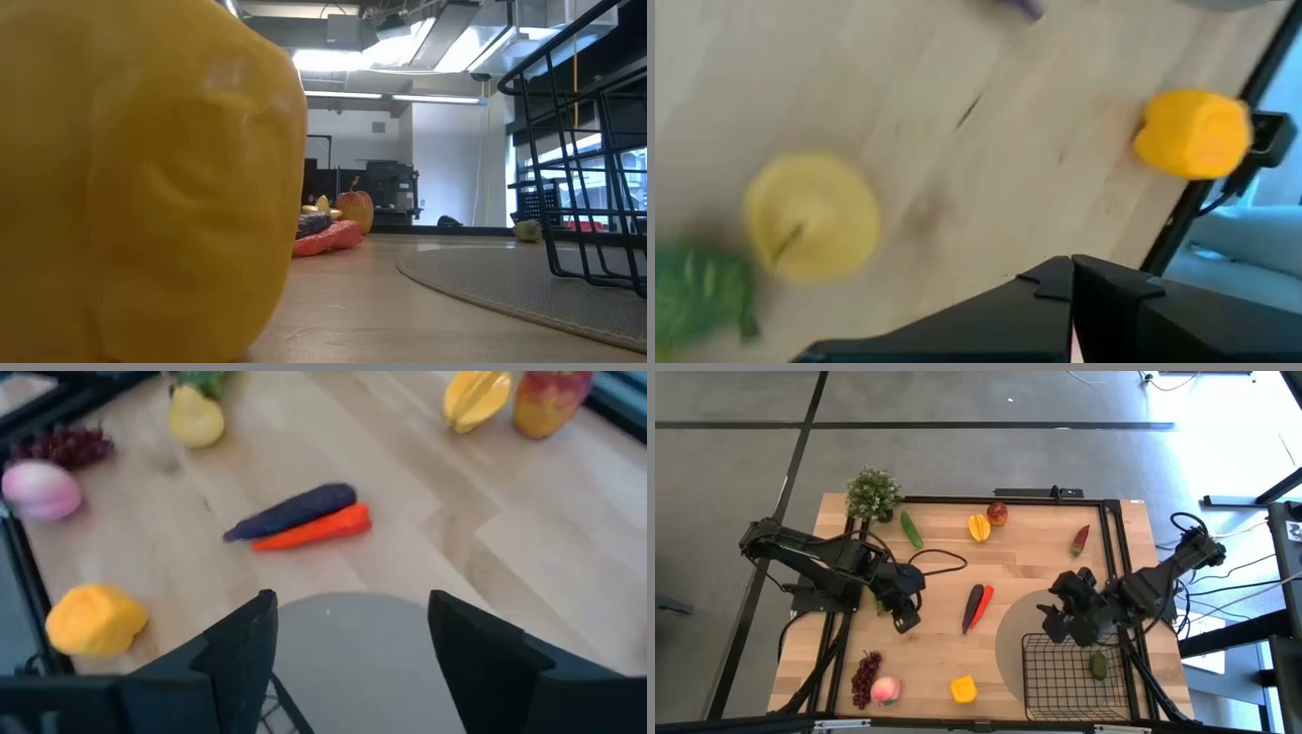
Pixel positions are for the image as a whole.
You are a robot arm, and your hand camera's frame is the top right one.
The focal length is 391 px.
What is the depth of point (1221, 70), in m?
0.39
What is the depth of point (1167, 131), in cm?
31.6
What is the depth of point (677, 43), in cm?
21.2
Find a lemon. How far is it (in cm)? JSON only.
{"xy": [810, 216], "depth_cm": 20.4}
